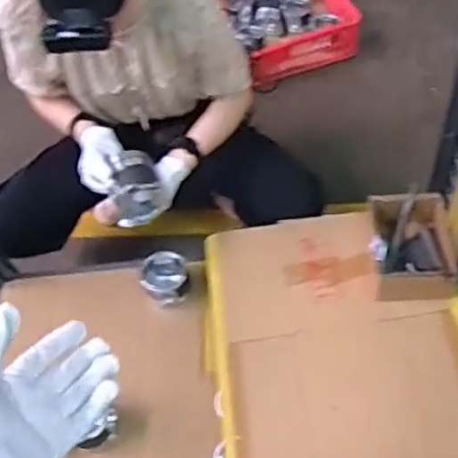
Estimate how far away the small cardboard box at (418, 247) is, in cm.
125.6
